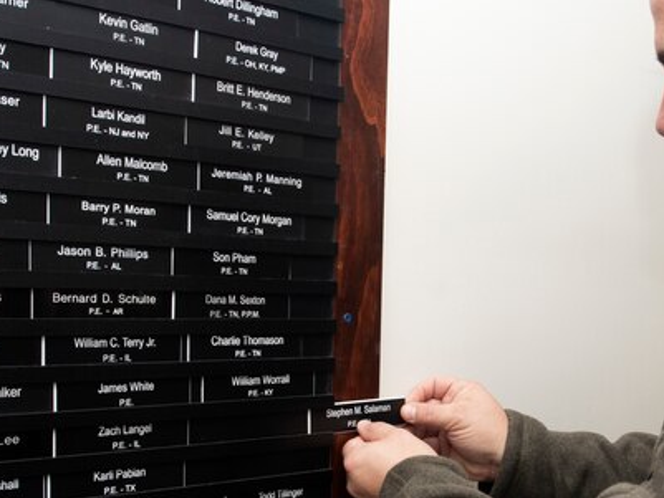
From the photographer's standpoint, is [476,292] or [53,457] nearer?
[53,457]

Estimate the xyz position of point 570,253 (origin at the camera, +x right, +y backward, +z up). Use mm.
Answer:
(341, -1351, -10)

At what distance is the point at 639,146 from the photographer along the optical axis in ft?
4.82

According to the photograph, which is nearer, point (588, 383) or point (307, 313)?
point (307, 313)

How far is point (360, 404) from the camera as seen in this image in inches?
41.3

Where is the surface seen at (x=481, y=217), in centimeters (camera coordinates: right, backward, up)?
(19, -121, 4)

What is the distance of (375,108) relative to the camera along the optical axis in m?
1.07

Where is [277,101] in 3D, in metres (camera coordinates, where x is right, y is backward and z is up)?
(-0.06, -0.98, 0.15)

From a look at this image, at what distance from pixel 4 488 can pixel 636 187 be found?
3.49ft

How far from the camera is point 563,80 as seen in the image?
1.33m

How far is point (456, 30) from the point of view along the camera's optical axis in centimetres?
118

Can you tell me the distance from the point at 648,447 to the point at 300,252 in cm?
52

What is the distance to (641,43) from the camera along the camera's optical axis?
145cm

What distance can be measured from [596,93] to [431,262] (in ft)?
1.38

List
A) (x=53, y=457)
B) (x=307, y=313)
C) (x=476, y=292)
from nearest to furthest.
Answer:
(x=53, y=457) → (x=307, y=313) → (x=476, y=292)

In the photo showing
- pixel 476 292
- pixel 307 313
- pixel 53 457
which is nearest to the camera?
pixel 53 457

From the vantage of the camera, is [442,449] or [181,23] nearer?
[181,23]

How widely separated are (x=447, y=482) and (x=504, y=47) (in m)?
0.60

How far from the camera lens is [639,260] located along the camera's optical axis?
4.89ft

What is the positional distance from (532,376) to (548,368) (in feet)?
0.14

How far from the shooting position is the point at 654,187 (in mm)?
1506

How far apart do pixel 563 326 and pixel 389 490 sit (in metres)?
0.53

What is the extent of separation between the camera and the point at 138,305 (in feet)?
2.84
